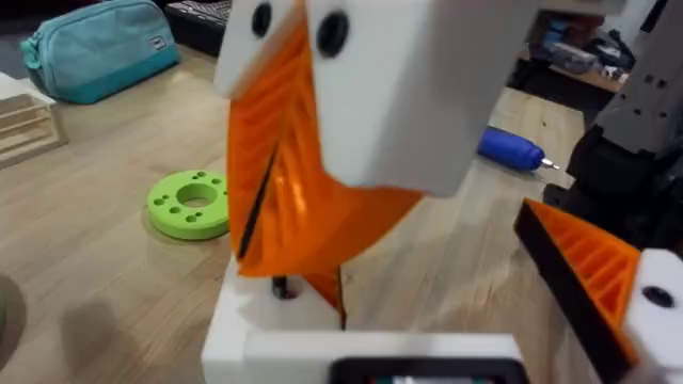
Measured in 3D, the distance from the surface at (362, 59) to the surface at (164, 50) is 64 cm.
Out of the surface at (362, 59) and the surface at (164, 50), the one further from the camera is the surface at (164, 50).
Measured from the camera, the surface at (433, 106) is 8 cm away.
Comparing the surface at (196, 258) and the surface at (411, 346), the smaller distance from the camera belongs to the surface at (411, 346).
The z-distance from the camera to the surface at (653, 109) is 31 cm.
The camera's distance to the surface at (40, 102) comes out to 41 cm.
